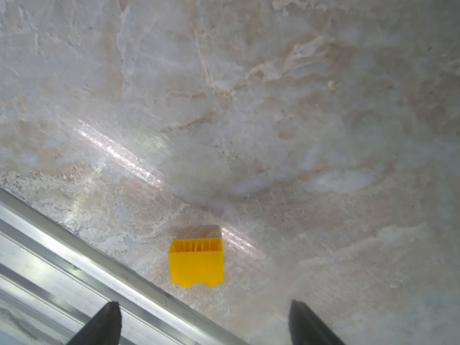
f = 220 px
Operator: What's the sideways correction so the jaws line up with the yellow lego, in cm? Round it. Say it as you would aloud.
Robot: left one centimetre
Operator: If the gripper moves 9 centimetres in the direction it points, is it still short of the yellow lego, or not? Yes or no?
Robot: no
